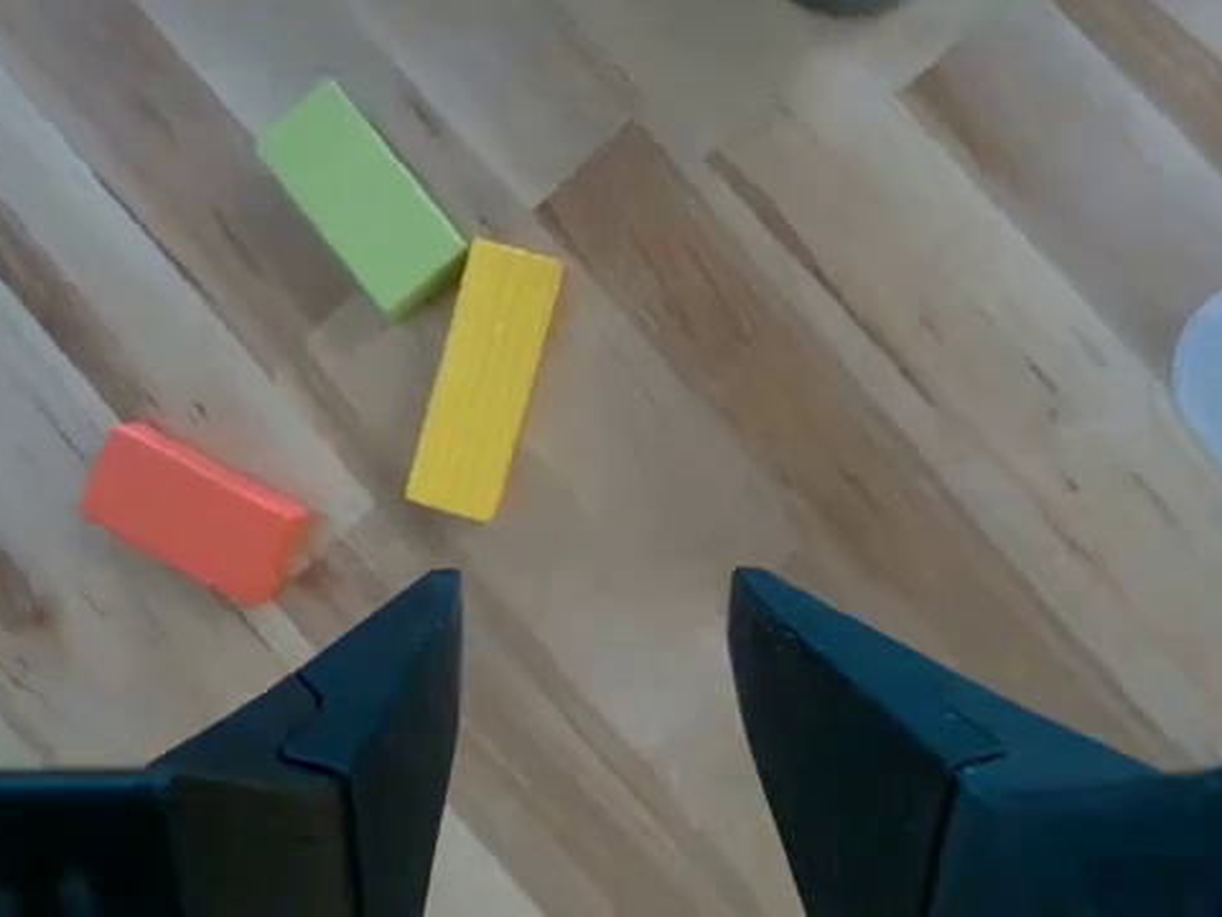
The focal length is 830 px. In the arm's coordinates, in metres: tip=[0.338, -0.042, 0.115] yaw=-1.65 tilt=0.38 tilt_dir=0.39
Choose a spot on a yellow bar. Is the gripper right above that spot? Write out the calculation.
Yellow bar: pixel (484, 378)
Spot straight below the gripper: (642, 517)
Error right in the picture: about -0.042 m
Error up in the picture: about 0.038 m
Picture right, in the arm's axes = (cos(yaw), sin(yaw)) = (cos(-1.65), sin(-1.65)) = (-0.079, -0.997)
Picture up, in the arm's axes = (-sin(yaw), cos(yaw)) = (0.997, -0.079)
Move = error right * picture right + error up * picture up = -0.042 * (-0.079, -0.997) + 0.038 * (0.997, -0.079) = (0.041, 0.039) m
Target = tip + move = (0.338, -0.042) + (0.041, 0.039) = (0.379, -0.003) m
Distance to move = sqrt(0.041^2 + 0.039^2) = 0.057 m
Lined up (within 0.02 m)? 0.057 >= 0.02, so no
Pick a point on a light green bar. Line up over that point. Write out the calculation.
Light green bar: pixel (357, 197)
Spot straight below the gripper: (642, 517)
Error right in the picture: about -0.076 m
Error up in the picture: about 0.087 m
Picture right, in the arm's axes = (cos(yaw), sin(yaw)) = (cos(-1.65), sin(-1.65)) = (-0.079, -0.997)
Picture up, in the arm's axes = (-sin(yaw), cos(yaw)) = (0.997, -0.079)
Move = error right * picture right + error up * picture up = -0.076 * (-0.079, -0.997) + 0.087 * (0.997, -0.079) = (0.093, 0.069) m
Target = tip + move = (0.338, -0.042) + (0.093, 0.069) = (0.431, 0.027) m
Distance to move = sqrt(0.093^2 + 0.069^2) = 0.116 m
Lined up to begin with (within 0.02 m)? 0.116 >= 0.02, so no
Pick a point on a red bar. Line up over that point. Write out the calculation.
Red bar: pixel (197, 510)
Spot straight below the gripper: (642, 517)
Error right in the picture: about -0.124 m
Error up in the picture: about 0.001 m
Picture right, in the arm's axes = (cos(yaw), sin(yaw)) = (cos(-1.65), sin(-1.65)) = (-0.079, -0.997)
Picture up, in the arm's axes = (-sin(yaw), cos(yaw)) = (0.997, -0.079)
Move = error right * picture right + error up * picture up = -0.124 * (-0.079, -0.997) + 0.001 * (0.997, -0.079) = (0.011, 0.124) m
Target = tip + move = (0.338, -0.042) + (0.011, 0.124) = (0.349, 0.082) m
Distance to move = sqrt(0.011^2 + 0.124^2) = 0.124 m
Lined up to begin with (within 0.02 m)? 0.124 >= 0.02, so no
